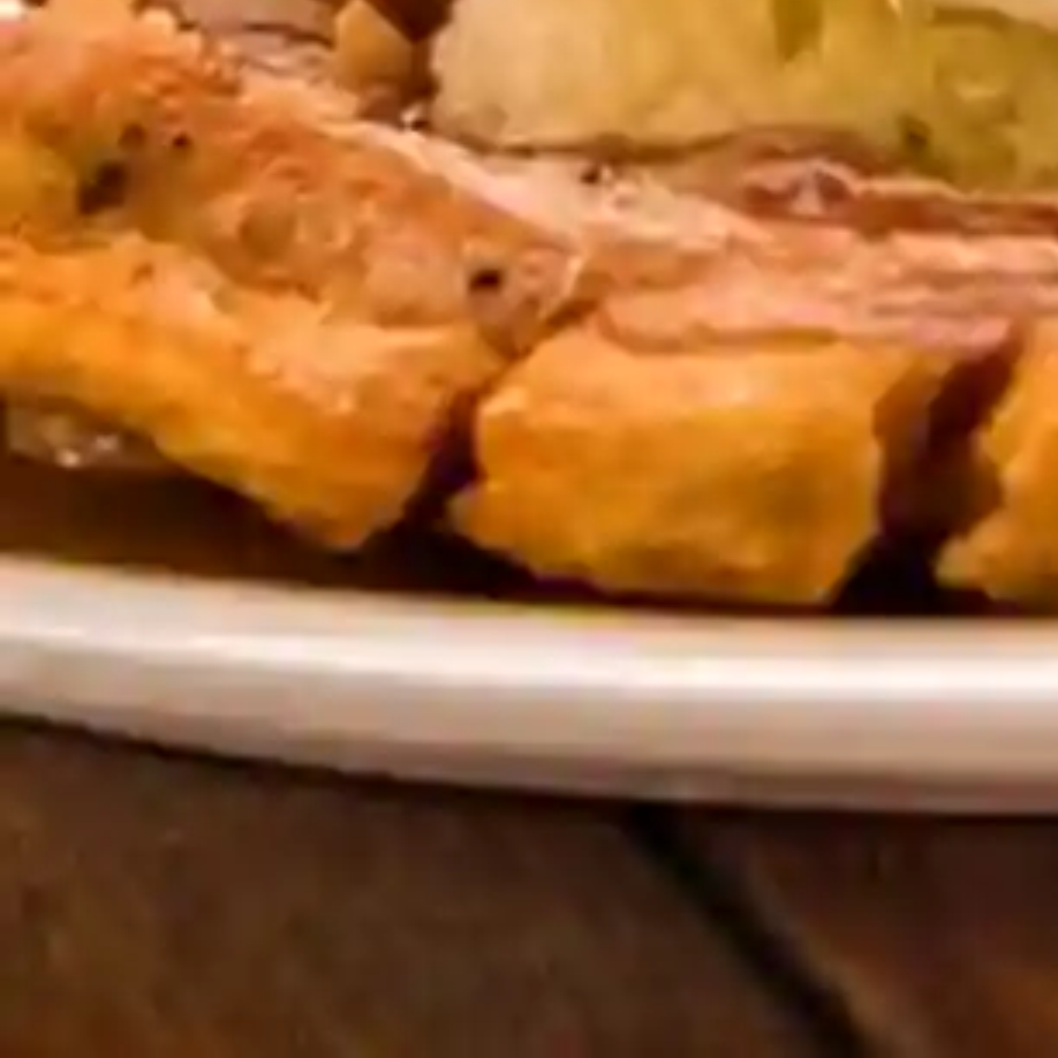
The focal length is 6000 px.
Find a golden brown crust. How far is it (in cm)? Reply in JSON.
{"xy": [696, 465], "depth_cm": 42.4}
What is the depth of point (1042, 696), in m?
0.402
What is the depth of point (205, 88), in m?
0.472
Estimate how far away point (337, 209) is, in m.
0.460
